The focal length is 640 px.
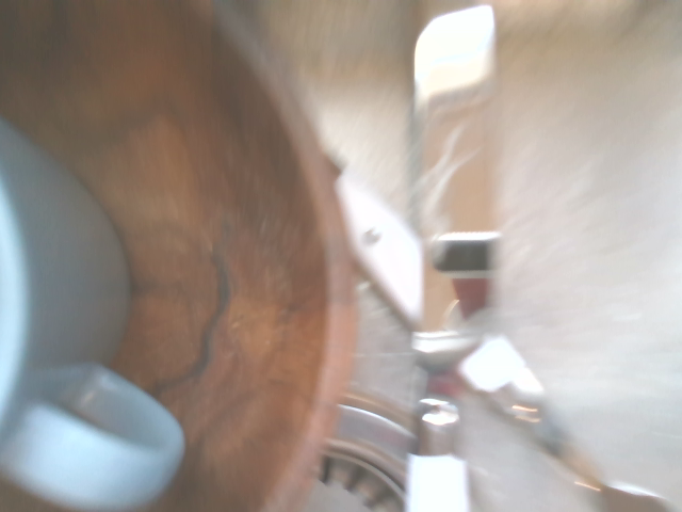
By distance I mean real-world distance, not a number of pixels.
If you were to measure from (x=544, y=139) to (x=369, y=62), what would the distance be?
0.164 feet

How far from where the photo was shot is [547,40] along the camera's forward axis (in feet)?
0.547

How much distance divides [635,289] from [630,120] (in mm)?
43

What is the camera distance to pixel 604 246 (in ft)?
0.534

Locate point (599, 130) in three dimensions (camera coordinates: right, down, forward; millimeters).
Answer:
(65, -30, 165)

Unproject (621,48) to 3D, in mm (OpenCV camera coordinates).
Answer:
(71, -51, 165)

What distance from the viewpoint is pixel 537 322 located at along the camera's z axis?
0.163m

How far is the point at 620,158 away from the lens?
164 millimetres

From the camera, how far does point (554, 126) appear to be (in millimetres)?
166

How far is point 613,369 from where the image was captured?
0.160 meters

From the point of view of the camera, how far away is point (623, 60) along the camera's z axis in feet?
0.542

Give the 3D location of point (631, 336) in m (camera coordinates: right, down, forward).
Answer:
(0.071, 0.021, 0.161)

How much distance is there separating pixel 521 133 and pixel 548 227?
0.082 feet

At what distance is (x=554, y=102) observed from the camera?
16.6cm

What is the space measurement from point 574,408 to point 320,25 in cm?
11.9

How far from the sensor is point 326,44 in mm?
175
